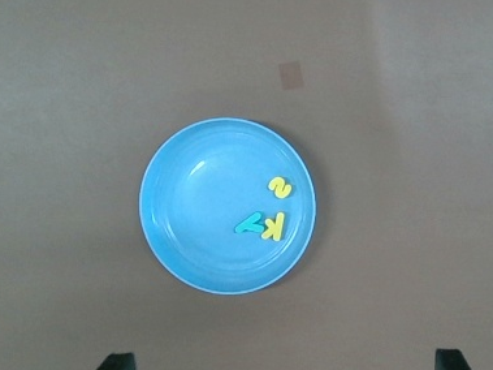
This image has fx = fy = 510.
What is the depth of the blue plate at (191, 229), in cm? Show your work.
Physical span: about 19.8 cm
Edges: (227, 117), (227, 293)
Span in the image = 293 - 117 = 176 px
Depth = focal length * physical span / span in the image = 510 * 19.8 / 176 = 57.4 cm
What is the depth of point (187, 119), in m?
0.582
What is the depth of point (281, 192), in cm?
57.5
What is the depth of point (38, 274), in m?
0.601
